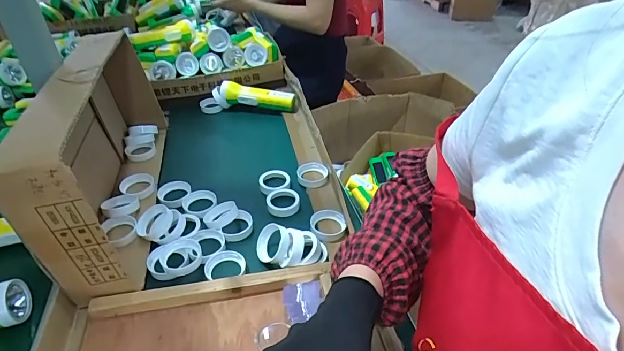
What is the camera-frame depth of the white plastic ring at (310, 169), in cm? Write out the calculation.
Edges: (296, 174), (329, 174)
Physical size across the line of sight ≈ 5.7 cm
Size in pixels = 329 − 296 = 33 px
Focal length ≈ 380 px
Distance from the camera = focal length × physical size ÷ size in pixels = 380 × 5.7 ÷ 33 = 65.6 cm
